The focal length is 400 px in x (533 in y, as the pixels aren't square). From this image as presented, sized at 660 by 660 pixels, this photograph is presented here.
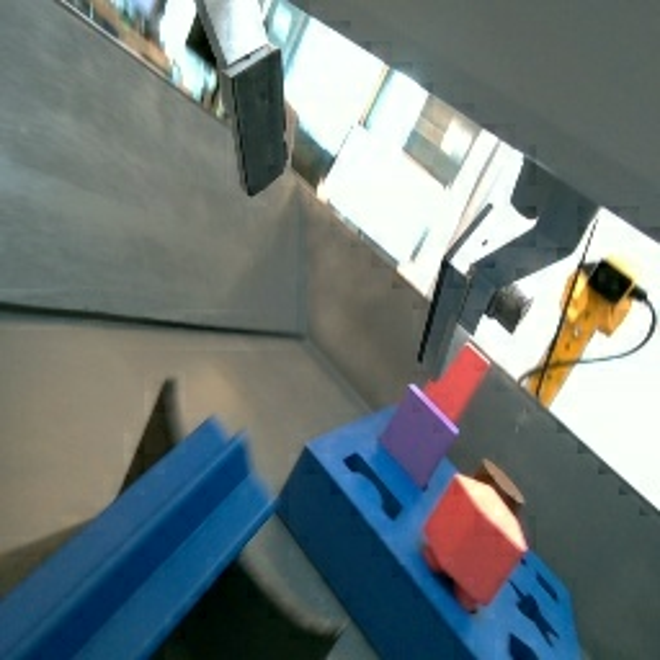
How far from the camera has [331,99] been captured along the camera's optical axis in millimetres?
2943

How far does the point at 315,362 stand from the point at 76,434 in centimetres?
37.4

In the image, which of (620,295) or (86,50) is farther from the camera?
(620,295)

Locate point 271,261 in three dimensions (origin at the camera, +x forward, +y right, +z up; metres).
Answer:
(0.583, -0.073, 0.074)

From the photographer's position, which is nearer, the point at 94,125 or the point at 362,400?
the point at 94,125

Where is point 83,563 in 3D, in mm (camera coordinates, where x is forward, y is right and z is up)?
(138, -83, -61)

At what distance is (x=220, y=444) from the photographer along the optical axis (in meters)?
0.169

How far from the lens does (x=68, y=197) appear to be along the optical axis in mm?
326

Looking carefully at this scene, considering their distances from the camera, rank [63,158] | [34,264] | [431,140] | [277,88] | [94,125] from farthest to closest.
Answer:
[431,140] > [94,125] > [63,158] > [34,264] > [277,88]

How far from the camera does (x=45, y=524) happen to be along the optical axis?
7.75 inches

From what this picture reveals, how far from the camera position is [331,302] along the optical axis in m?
0.642

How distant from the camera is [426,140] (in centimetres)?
239.9

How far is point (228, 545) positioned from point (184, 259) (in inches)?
12.73

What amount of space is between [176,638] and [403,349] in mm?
454

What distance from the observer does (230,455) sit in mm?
156

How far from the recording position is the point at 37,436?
0.228 meters

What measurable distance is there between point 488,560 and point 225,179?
42.6 cm

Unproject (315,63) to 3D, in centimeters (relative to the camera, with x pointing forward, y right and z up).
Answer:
(301.8, -5.0, 150.9)

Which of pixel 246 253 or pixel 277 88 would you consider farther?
pixel 246 253

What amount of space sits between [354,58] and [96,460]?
3.054m

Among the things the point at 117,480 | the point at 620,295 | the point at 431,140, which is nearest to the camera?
the point at 117,480

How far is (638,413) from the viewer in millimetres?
1162

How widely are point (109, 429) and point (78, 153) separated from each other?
189 millimetres
